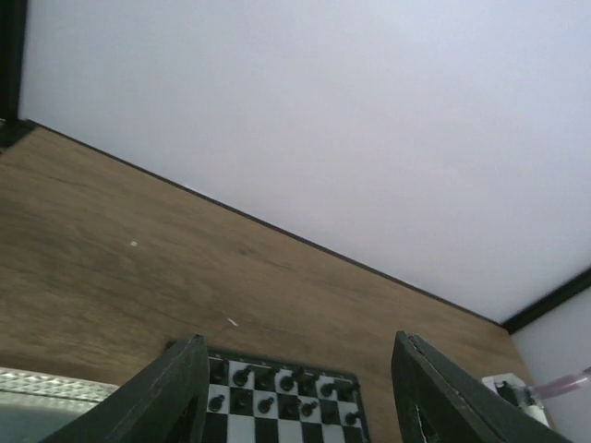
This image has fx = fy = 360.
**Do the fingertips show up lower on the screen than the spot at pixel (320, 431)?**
no

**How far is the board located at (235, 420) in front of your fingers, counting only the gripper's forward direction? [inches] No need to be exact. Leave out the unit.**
8

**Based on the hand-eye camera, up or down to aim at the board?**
down

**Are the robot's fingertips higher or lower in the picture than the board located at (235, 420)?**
higher

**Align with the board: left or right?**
left

